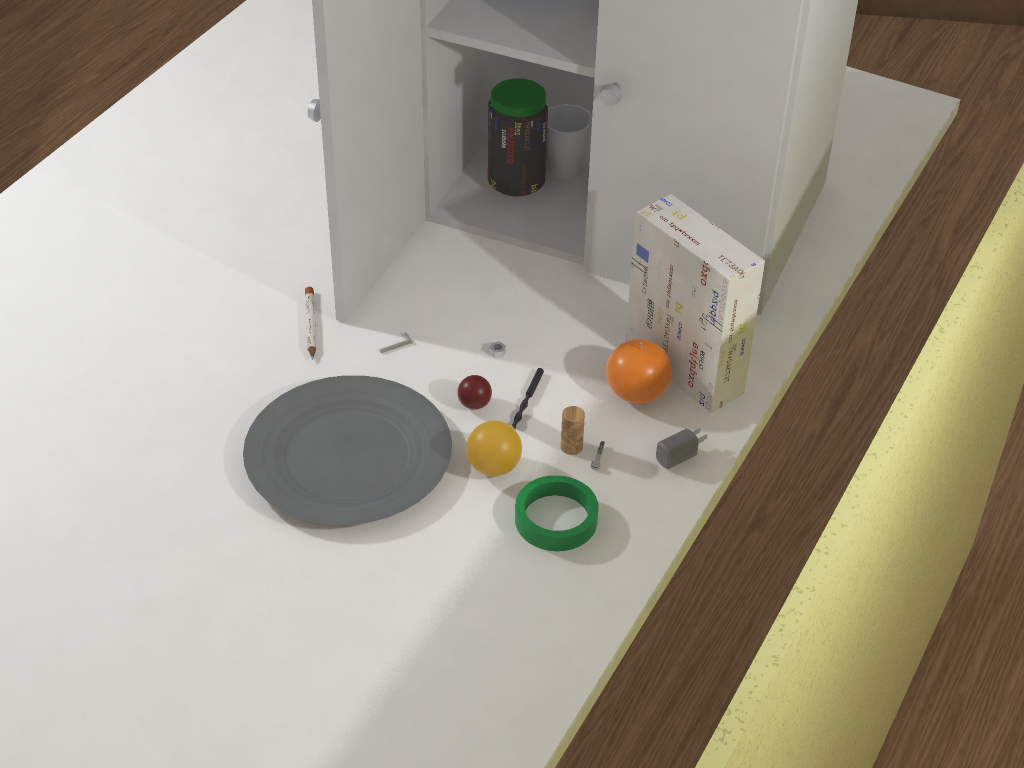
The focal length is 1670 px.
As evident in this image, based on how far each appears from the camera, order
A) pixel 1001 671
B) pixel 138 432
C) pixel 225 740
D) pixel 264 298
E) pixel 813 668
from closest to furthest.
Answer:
pixel 813 668 < pixel 225 740 < pixel 138 432 < pixel 264 298 < pixel 1001 671

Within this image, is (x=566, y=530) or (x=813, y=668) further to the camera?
(x=566, y=530)

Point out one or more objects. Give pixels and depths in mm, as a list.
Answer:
- marker (310, 321): 2169 mm

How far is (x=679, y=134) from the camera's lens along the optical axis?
2057mm

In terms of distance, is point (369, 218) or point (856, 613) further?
point (369, 218)

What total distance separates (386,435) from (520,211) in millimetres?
463

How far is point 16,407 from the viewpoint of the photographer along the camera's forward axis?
2.06 metres

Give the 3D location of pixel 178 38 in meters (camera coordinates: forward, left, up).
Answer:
(4.396, 0.876, 0.908)

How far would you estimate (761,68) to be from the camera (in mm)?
1949

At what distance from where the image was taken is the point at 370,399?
2069 mm

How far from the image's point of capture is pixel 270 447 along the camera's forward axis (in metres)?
2.01

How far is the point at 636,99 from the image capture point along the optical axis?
2049 mm

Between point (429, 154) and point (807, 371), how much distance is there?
57.93 inches

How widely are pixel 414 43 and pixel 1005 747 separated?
1.59 meters

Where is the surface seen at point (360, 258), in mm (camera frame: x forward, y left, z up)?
(2165, 196, 162)

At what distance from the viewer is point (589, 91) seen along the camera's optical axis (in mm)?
2484

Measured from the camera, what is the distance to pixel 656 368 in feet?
6.69

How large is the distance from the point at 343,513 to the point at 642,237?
1.610 feet
